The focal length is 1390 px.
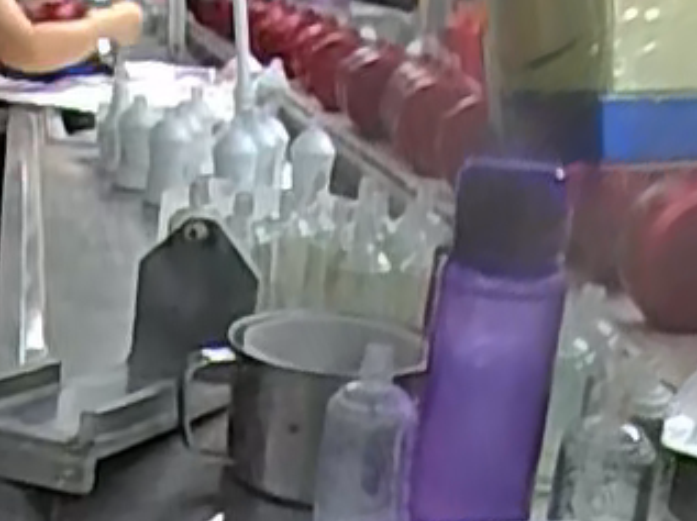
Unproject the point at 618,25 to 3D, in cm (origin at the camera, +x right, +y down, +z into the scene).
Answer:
(11.0, -9.5, 57.4)

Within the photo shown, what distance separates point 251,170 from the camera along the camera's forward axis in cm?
159.9

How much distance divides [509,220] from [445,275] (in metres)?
0.05

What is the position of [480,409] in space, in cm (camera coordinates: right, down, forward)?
(7.7, 8.8, 81.3)

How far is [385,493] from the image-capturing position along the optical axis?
80.5 centimetres

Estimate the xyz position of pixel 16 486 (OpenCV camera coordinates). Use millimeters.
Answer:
(-197, 135, 818)

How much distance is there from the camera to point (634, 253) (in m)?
1.28

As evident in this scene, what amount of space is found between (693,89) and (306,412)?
0.34m

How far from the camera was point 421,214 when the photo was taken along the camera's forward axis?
1.25 m

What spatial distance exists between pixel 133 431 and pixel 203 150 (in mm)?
1001

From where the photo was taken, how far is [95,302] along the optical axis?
4.120 feet

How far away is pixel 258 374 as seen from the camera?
0.86m

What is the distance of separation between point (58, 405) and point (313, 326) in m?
0.18

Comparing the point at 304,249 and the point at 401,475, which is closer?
the point at 401,475

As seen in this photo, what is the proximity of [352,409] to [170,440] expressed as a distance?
0.583ft

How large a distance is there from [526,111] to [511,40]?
0.03m

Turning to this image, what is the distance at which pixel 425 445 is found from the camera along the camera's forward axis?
82.2cm

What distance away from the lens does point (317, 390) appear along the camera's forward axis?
2.723 ft

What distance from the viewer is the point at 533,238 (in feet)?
2.51
